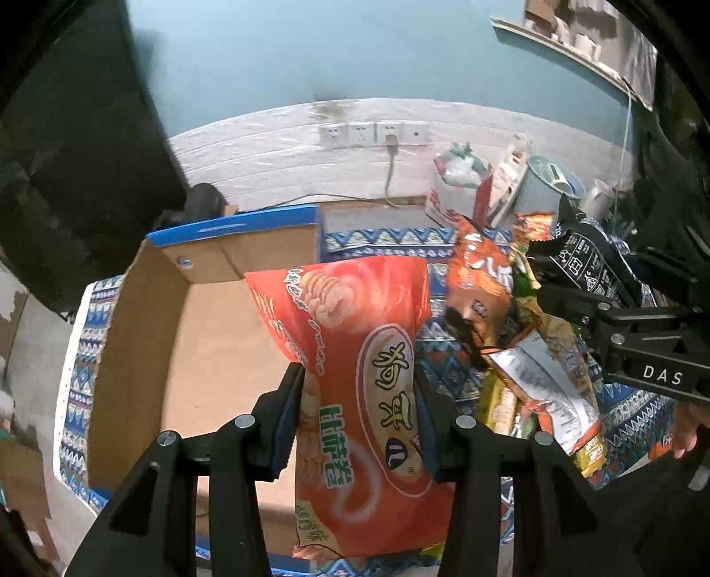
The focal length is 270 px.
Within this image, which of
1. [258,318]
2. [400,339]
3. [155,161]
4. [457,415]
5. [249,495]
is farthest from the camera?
[155,161]

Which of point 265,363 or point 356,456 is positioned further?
point 265,363

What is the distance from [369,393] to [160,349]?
30.7cm

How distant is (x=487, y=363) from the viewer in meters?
0.255

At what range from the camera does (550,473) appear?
4.8 centimetres

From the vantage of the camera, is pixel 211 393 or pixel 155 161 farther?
pixel 155 161

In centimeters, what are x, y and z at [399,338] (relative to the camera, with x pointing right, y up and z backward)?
(1.9, -1.6, -11.0)

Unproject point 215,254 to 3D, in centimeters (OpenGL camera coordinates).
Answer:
(-17.0, 5.5, -30.4)

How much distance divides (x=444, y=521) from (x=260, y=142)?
930 mm

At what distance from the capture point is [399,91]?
612 millimetres

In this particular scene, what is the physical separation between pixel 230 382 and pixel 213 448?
248 millimetres

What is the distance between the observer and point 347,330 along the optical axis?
0.366ft

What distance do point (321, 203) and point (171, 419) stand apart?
87.0 cm

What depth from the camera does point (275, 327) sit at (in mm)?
115

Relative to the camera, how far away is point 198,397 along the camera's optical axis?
270 mm

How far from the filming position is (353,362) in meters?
0.107

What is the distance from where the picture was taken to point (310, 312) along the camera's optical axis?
11.5 centimetres

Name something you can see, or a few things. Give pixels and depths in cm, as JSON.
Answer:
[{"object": "white bag", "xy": [457, 178], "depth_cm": 68.3}, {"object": "black bag", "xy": [586, 262], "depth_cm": 10.7}, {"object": "orange-red snack bag", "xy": [355, 320], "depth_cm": 11.3}, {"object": "open cardboard box", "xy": [187, 337], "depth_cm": 31.0}]
